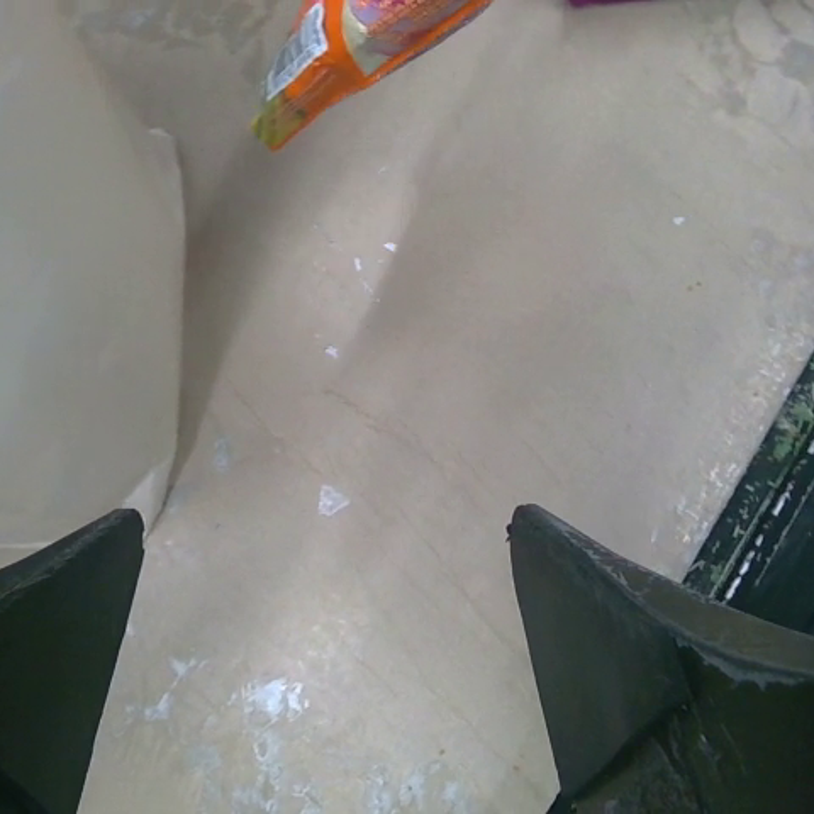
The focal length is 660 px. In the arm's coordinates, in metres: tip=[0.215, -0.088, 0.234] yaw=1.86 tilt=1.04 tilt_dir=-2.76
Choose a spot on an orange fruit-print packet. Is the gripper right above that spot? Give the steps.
Orange fruit-print packet: at (346, 43)
Spot straight below the gripper: (399, 537)
Gap right in the image ~ -0.001 m
Gap up in the image ~ 0.152 m
Image right, in the arm's axes = (cos(yaw), sin(yaw)) = (cos(1.86), sin(1.86)) = (-0.285, 0.958)
Image up, in the arm's axes = (-sin(yaw), cos(yaw)) = (-0.958, -0.285)
Move = gap right * image right + gap up * image up = -0.001 * (-0.285, 0.958) + 0.152 * (-0.958, -0.285) = (-0.145, -0.044) m
Target = tip + move = (0.215, -0.088) + (-0.145, -0.044) = (0.070, -0.132) m
Length of the move = sqrt((-0.145)**2 + (-0.044)**2) = 0.152 m
Lined up (within 0.02 m)? 0.152 >= 0.02, so no
